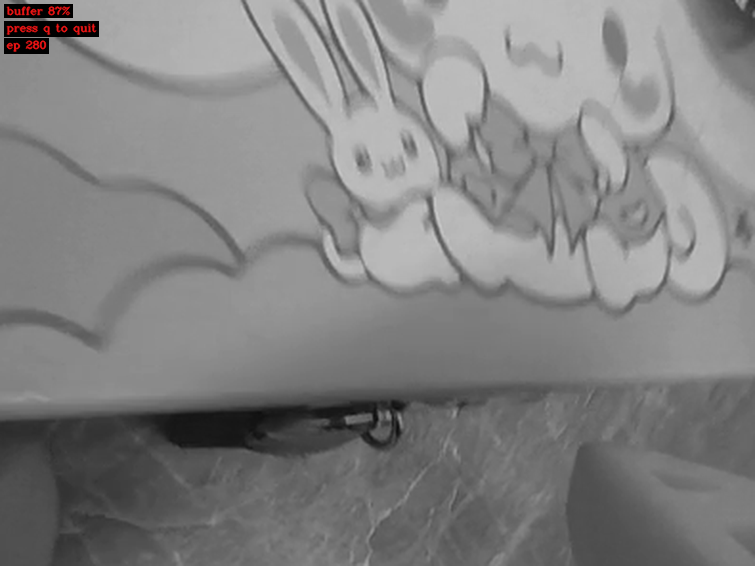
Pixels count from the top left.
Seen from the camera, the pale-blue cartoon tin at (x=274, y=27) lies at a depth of 3 inches.
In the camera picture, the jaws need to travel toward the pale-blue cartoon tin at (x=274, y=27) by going up.
